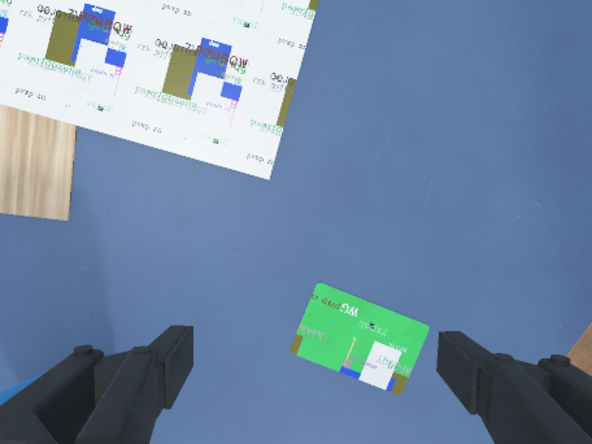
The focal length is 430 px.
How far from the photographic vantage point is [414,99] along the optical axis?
297 mm

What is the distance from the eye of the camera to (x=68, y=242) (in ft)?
0.971

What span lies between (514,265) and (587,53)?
152mm

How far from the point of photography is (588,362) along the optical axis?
115.2cm

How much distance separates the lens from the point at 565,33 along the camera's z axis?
11.73 inches

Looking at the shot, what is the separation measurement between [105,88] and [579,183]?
330mm

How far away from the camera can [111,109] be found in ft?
0.955

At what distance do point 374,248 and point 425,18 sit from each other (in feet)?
0.522

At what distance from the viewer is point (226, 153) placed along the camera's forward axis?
0.964ft

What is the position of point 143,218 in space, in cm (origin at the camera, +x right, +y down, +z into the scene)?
(-10.5, -0.2, 29.6)

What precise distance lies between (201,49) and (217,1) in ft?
0.108

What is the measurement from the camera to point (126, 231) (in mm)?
296

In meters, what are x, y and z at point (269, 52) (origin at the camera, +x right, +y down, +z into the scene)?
(-0.018, -0.113, 0.292)

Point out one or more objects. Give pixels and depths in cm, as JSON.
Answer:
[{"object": "card", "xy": [358, 339], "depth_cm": 30.2}]

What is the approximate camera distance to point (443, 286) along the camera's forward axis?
30.2cm
